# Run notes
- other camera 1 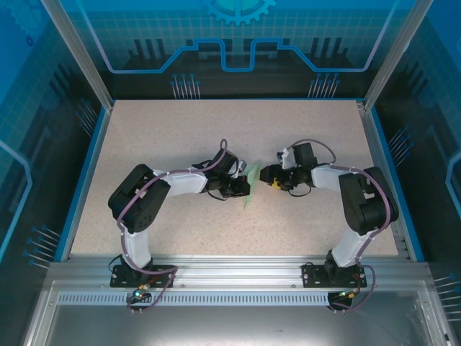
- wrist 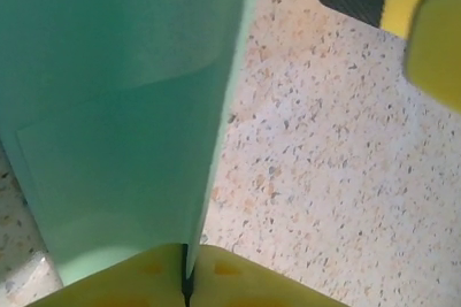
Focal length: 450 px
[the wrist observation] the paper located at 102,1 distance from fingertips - 6.0 centimeters.
